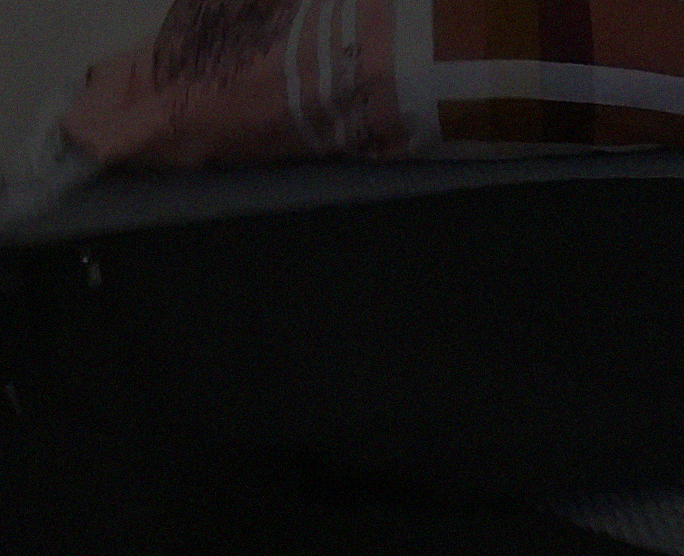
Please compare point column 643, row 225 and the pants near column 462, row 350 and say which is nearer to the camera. The pants near column 462, row 350 is the nearer one.
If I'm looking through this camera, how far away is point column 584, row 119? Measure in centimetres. 34.9 centimetres, roughly.
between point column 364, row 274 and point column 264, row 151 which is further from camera Point column 264, row 151 is deeper.
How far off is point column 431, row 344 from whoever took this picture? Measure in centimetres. Roughly 25.7 centimetres from the viewpoint.
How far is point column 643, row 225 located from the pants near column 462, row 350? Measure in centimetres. Close to 12.0 centimetres.
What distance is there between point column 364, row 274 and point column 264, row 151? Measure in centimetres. Approximately 17.6 centimetres.
